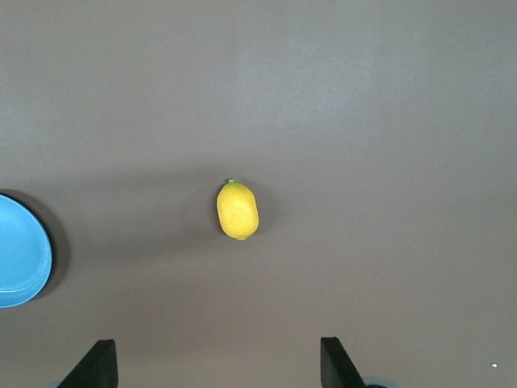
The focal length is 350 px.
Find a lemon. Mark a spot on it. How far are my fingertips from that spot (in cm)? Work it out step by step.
Where the fingertips would meet: at (219, 342), depth ≈ 16.4 cm
Lemon: at (236, 208), depth ≈ 50.1 cm
Forward = object depth − fingertip depth = 50.1 − 16.4 = 33.7 cm
Right of the fingertips ≈ 0.3 cm
Down from the fingertips ≈ -7.1 cm
Distance = √(forward² + right² + down²) = √(33.7² + 0.3² + (-7.1)²) = 34.4 cm
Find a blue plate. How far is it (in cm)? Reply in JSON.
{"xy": [2, 246], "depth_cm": 56.6}
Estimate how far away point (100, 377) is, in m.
0.131
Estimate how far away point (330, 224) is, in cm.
56.6
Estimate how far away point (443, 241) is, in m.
0.572
